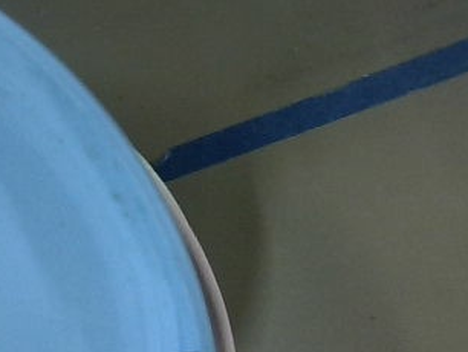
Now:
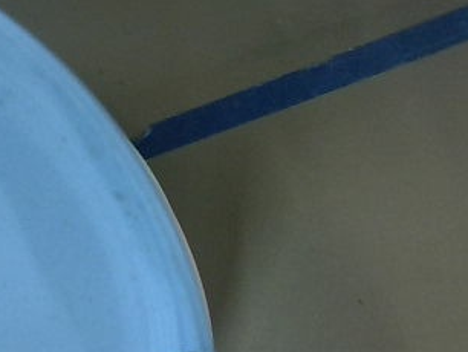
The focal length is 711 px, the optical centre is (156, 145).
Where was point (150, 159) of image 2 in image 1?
[167, 179]
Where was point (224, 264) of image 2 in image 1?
[240, 283]
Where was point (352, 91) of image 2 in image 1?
[367, 115]
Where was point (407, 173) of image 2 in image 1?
[419, 195]
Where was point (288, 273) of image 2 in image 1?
[303, 291]
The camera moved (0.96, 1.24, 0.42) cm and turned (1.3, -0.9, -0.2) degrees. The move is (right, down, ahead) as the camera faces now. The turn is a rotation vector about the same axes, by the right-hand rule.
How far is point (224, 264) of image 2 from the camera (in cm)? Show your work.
In image 1: (240, 283)
Lens distortion: small
With the camera's turn undone = (240, 283) rotated by (-1.3, 0.9, 0.2) degrees = (251, 300)
Shift in y = 300 - 264 = 36 px
Pixels from centre = 300 - 145 = 155 px
Depth = (focal length × move down - pixels from centre × move ahead) / shift = (711 × 1.24 - 155 × 0.42) / 36 = (881.64 - 65.1) / 36 = 816.54 / 36 = 22.7 cm
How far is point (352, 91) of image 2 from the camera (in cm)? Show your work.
In image 1: (367, 115)
Lens distortion: small
With the camera's turn undone = (367, 115) rotated by (-1.3, 0.9, 0.2) degrees = (379, 132)
Shift in y = 132 - 91 = 41 px
Pixels from centre = 132 - 145 = -13 px
Depth = (focal length × move down - pixels from centre × move ahead) / shift = (711 × 1.24 - (-13) × 0.42) / 41 = (881.64 - (-5.46)) / 41 = 887.1 / 41 = 21.6 cm
